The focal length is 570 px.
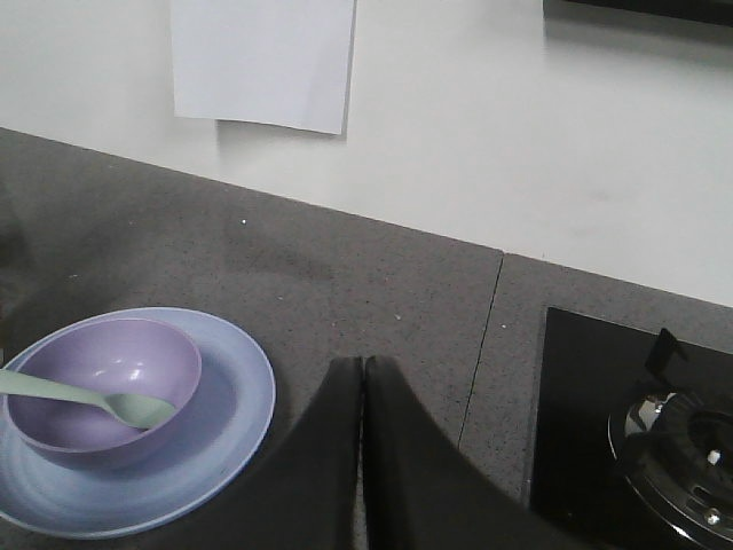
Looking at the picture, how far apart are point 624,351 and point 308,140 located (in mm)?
446

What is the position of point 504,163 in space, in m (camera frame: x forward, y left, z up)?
(0.665, -0.158, 0.109)

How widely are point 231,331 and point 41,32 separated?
22.55 inches

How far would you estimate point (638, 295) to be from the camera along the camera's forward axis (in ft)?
2.182

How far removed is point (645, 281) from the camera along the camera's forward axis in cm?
68.1

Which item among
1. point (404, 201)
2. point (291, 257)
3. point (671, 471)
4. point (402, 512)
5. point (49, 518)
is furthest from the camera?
point (404, 201)

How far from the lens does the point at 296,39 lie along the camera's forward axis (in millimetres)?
652

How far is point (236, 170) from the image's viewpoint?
2.622 ft

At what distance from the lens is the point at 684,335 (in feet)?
1.996

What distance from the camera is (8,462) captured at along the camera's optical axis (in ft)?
1.315

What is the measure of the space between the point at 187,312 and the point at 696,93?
537mm

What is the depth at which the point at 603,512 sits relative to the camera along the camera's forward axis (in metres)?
0.417

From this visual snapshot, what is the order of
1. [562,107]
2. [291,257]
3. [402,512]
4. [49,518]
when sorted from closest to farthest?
[402,512]
[49,518]
[562,107]
[291,257]

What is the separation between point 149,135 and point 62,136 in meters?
0.164

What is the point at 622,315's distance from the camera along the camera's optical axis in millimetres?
629

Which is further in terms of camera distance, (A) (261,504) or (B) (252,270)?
(B) (252,270)

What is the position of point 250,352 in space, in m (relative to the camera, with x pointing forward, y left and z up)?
(0.496, 0.104, -0.084)

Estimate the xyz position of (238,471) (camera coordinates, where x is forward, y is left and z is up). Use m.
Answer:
(0.395, 0.090, -0.149)

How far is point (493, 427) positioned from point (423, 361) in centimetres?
9.2

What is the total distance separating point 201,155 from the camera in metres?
0.807

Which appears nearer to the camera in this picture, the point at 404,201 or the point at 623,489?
the point at 623,489

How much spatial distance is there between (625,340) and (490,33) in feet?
1.143

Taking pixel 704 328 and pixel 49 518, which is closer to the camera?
pixel 49 518
